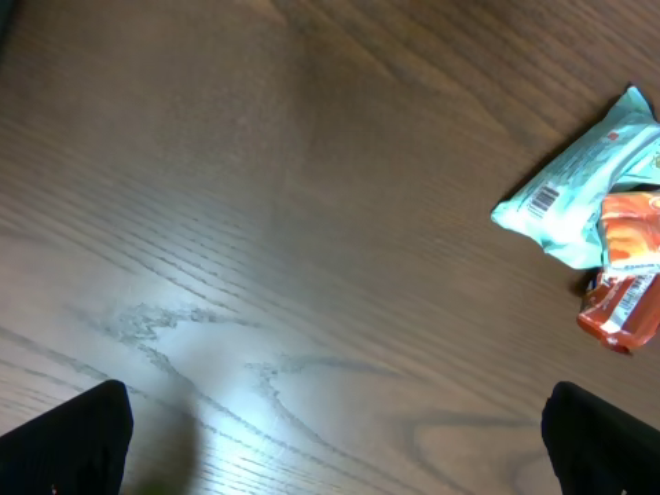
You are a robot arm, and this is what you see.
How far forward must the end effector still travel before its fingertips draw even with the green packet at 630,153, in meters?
0.191

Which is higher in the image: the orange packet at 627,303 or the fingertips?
the orange packet at 627,303

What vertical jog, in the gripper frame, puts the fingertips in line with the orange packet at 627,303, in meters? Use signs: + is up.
-0.092

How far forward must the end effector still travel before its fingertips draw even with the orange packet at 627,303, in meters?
0.181

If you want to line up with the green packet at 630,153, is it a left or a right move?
right

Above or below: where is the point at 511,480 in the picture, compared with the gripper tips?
below

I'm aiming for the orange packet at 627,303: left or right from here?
right

